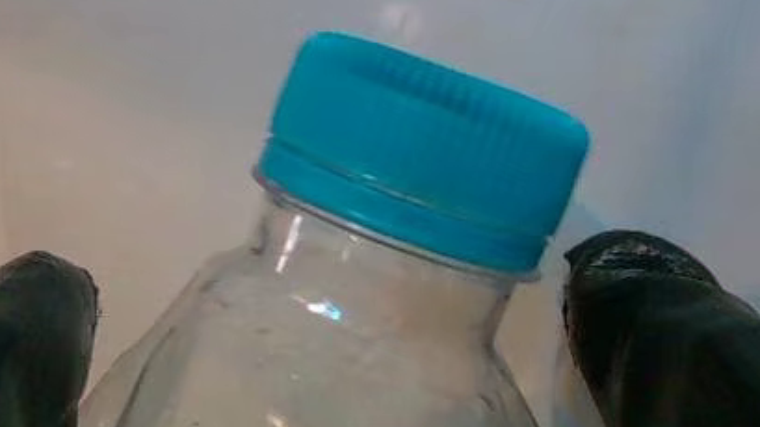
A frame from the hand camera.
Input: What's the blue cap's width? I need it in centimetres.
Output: Approximately 1.9 cm.
